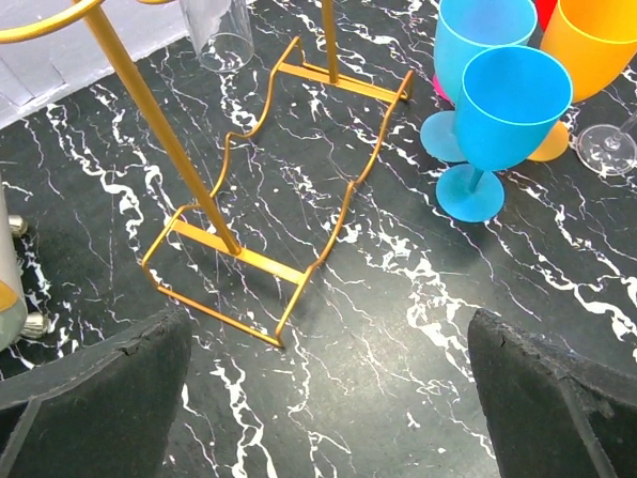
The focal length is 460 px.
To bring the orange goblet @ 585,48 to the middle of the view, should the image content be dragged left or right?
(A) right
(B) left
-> (B)
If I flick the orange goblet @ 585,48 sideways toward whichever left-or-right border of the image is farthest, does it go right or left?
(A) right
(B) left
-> (B)
